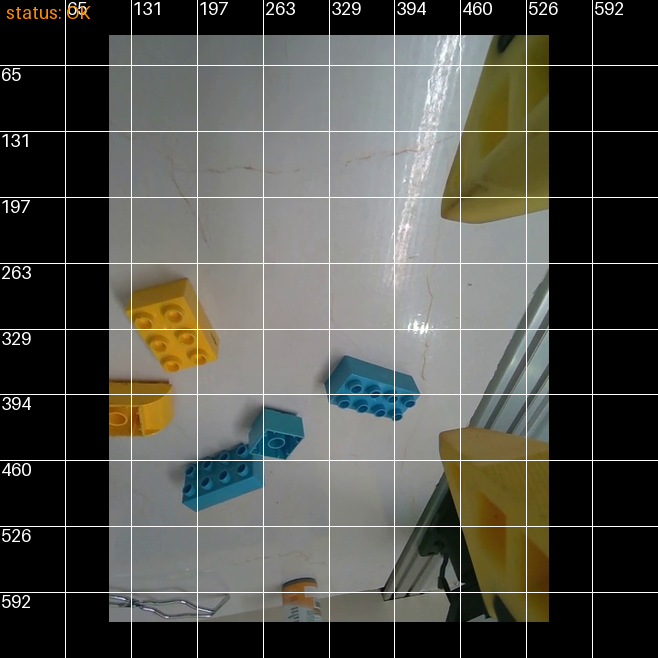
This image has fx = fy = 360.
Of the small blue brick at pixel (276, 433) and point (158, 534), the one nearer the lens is the small blue brick at pixel (276, 433).
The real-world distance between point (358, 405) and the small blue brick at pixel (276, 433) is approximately sixty-six millimetres.
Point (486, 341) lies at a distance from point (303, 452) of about one hundred eighty-one millimetres.
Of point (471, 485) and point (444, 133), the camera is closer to point (471, 485).
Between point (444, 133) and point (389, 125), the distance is twenty-nine millimetres.
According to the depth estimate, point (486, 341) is two hundred seventy-three millimetres from the camera.
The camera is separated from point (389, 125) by one hundred sixty-eight millimetres.
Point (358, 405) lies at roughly two hundred fifty-eight millimetres from the camera.
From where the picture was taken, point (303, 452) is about three hundred twenty-two millimetres away.
